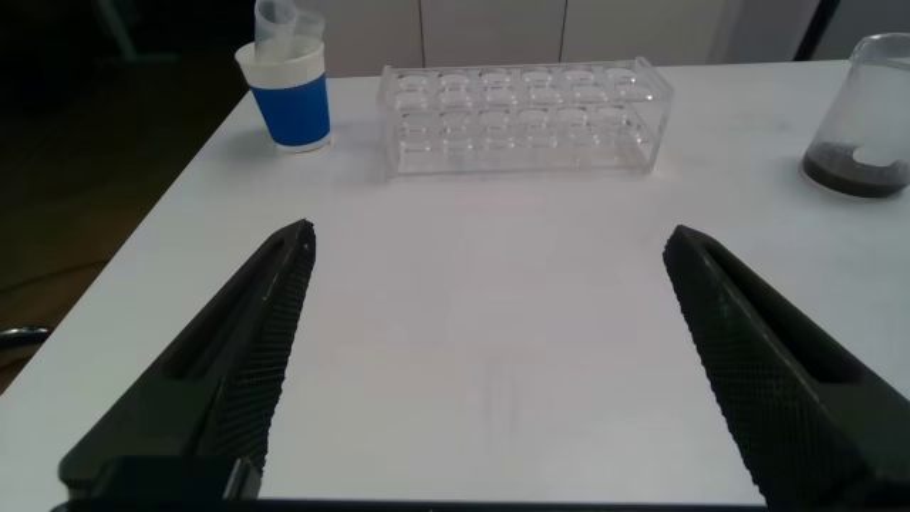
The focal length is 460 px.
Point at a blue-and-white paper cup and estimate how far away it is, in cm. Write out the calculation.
Position in the image: (286, 83)
Endpoints: (255, 99), (326, 93)
Apparent span = √((326 − 255)² + (99 − 93)²) = 71 px
Physical span ≈ 6.4 cm
Depth = focal length × physical span / apparent span = 460 × 6.4 / 71 = 41.5 cm
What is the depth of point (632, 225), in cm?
35.1
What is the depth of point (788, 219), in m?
0.35
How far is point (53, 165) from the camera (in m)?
2.01
